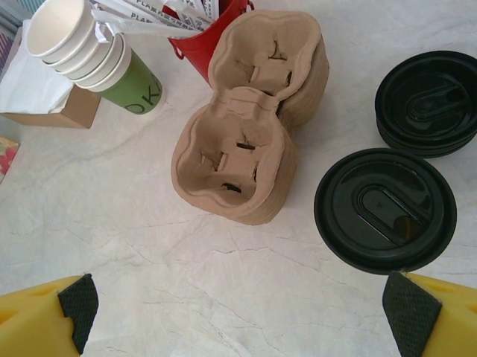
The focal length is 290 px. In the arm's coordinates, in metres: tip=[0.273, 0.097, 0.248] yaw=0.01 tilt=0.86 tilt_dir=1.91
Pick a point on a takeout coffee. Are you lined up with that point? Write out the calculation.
Takeout coffee: at (384, 210)
Where the gripper would land if lowered vertically: (319, 283)
Error right in the image ~ 0.058 m
Error up in the image ~ 0.046 m
Image right, in the arm's axes = (cos(yaw), sin(yaw)) = (cos(0.01), sin(0.01)) = (1.000, 0.010)
Image up, in the arm's axes = (-sin(yaw), cos(yaw)) = (-0.010, 1.000)
Move = error right * image right + error up * image up = 0.058 * (1.000, 0.010) + 0.046 * (-0.010, 1.000) = (0.058, 0.047) m
New position = tip + move = (0.273, 0.097) + (0.058, 0.047) = (0.331, 0.144) m
Distance to move = sqrt(0.058**2 + 0.047**2) = 0.075 m
Lined up (within 0.02 m)? 0.075 >= 0.02, so no
